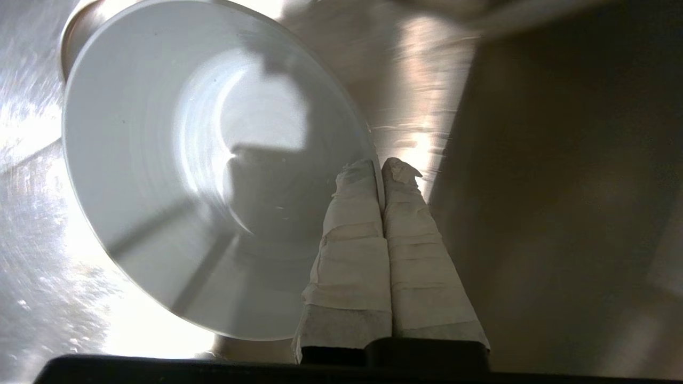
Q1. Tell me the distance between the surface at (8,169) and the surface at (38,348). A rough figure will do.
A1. About 15 cm

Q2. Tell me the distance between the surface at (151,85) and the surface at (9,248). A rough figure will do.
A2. About 22 cm

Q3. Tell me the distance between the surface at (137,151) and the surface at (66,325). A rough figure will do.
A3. About 22 cm

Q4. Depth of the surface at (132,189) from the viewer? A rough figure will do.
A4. About 17 cm

